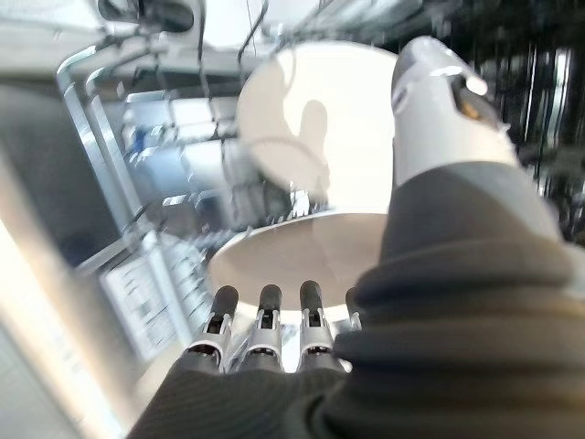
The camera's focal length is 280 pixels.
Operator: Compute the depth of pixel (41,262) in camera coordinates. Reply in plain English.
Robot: The camera is 231 millimeters from pixel (41,262).
